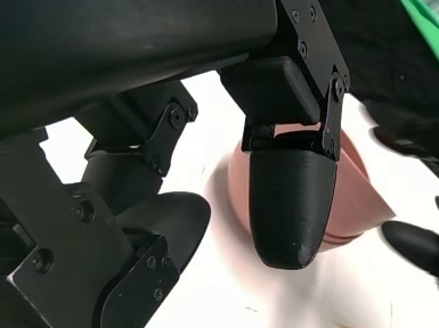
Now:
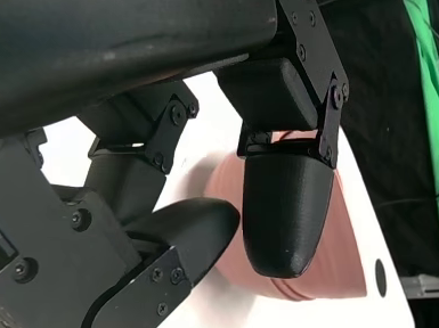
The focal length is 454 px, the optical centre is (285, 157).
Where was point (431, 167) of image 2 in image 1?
out of view
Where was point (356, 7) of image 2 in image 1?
out of view
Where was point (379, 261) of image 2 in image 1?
[438, 198]
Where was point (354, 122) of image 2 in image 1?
[365, 84]
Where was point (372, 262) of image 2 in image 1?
[431, 201]
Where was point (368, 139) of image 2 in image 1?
[389, 94]
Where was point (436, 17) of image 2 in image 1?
out of view
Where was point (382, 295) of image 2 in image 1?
out of view
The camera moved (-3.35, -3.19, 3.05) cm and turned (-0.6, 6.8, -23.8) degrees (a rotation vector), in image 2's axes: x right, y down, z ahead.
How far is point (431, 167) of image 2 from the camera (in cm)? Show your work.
Match in image 1: out of view, so can't triangulate
Depth ≈ 102.3 cm
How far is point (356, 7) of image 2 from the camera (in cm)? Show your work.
Match in image 1: out of view, so can't triangulate
Depth ≈ 88.7 cm
